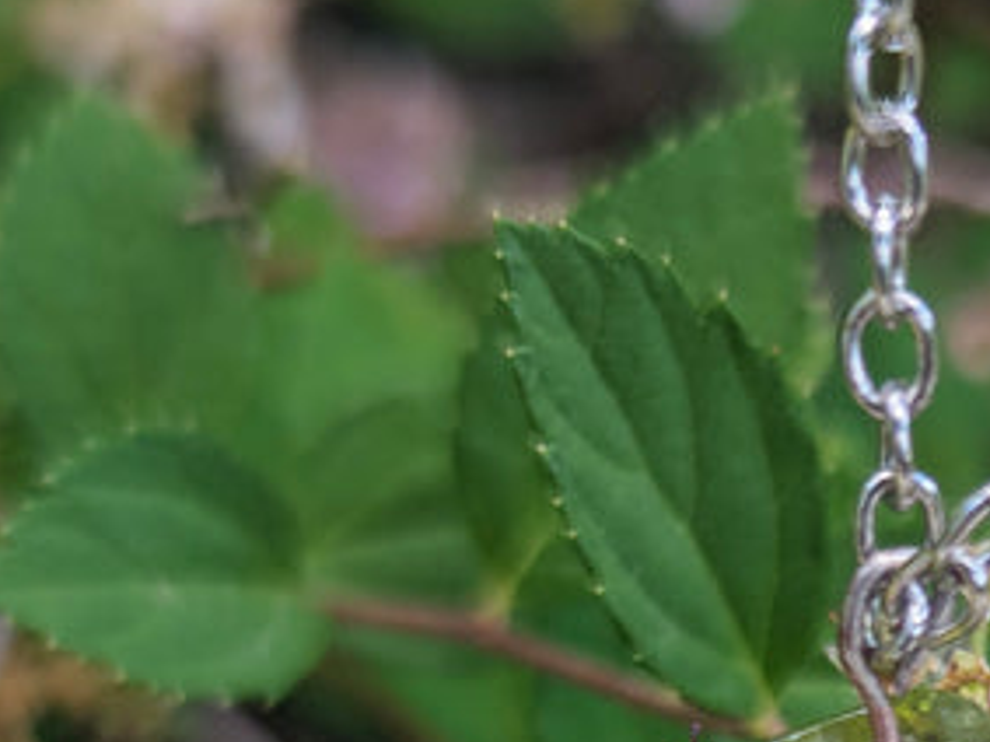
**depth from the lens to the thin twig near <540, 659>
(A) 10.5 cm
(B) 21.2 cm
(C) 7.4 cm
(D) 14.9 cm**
D

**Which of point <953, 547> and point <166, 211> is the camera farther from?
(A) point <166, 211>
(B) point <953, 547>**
A

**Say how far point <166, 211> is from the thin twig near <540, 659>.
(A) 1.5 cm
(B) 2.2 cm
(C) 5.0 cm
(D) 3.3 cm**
D

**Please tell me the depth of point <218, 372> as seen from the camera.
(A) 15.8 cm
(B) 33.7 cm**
A

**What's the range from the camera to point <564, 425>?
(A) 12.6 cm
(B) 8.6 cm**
A

